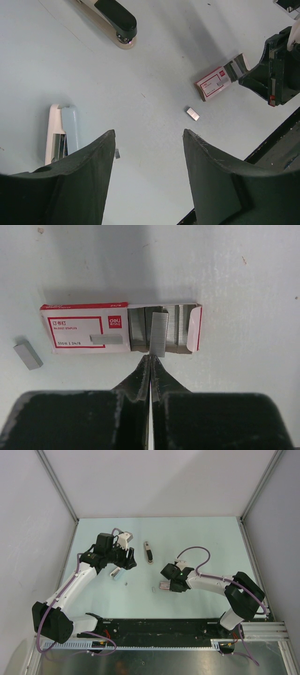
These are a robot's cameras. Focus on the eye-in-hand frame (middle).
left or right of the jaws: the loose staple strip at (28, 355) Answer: Easy: left.
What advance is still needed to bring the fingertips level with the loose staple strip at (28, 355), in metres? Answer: Around 0.011 m forward.
